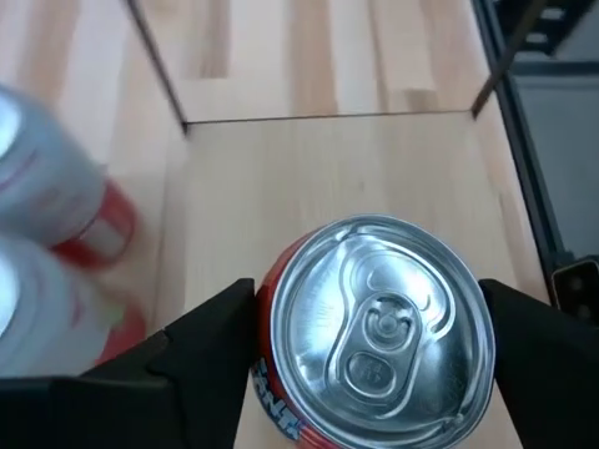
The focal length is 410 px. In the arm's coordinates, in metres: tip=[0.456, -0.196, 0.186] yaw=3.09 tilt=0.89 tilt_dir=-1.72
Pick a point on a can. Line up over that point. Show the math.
Can: at (372, 369)
Spot straight below the gripper: (368, 300)
Gap right in the image ≈ -0.002 m
Gap up in the image ≈ -0.019 m
Image right, in the arm's axes = (cos(yaw), sin(yaw)) = (cos(3.09), sin(3.09)) = (-0.999, 0.052)
Image up, in the arm's axes = (-sin(yaw), cos(yaw)) = (-0.052, -0.999)
Move = gap right × image right + gap up × image up = -0.002 × (-0.999, 0.052) + (-0.019) × (-0.052, -0.999) = (0.003, 0.019) m
New position = tip + move = (0.456, -0.196) + (0.003, 0.019) = (0.459, -0.177) m
Distance to move = √(0.003² + 0.019²) = 0.019 m
Lined up to begin with (within 0.02 m)? 0.019 < 0.02, so yes
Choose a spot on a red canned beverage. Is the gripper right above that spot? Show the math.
Red canned beverage: at (25, 322)
Spot straight below the gripper: (368, 300)
Gap right in the image ≈ -0.123 m
Gap up in the image ≈ 0.010 m, ignoring height (the point only appears below the landing spot because of the viewpoint)
Image right, in the arm's axes = (cos(yaw), sin(yaw)) = (cos(3.09), sin(3.09)) = (-0.999, 0.052)
Image up, in the arm's axes = (-sin(yaw), cos(yaw)) = (-0.052, -0.999)
Move = gap right × image right + gap up × image up = -0.123 × (-0.999, 0.052) + 0.010 × (-0.052, -0.999) = (0.122, -0.016) m
New position = tip + move = (0.456, -0.196) + (0.122, -0.016) = (0.578, -0.212) m
Distance to move = √(0.122² + (-0.016)²) = 0.123 m
Lined up (within 0.02 m)? 0.123 ≥ 0.02, so no
